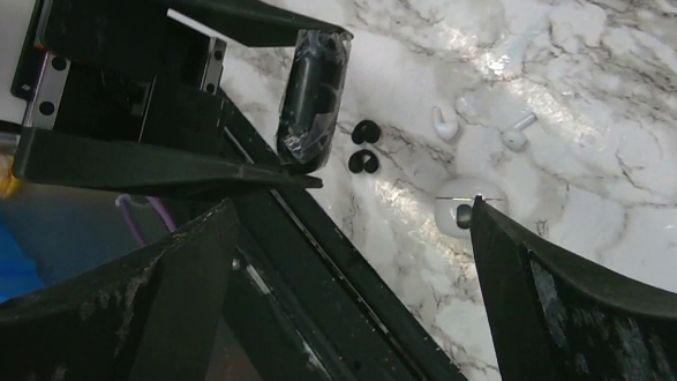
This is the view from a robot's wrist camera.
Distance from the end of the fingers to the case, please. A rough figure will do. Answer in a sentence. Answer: Measured from the fingertips, the case is 63 mm away.
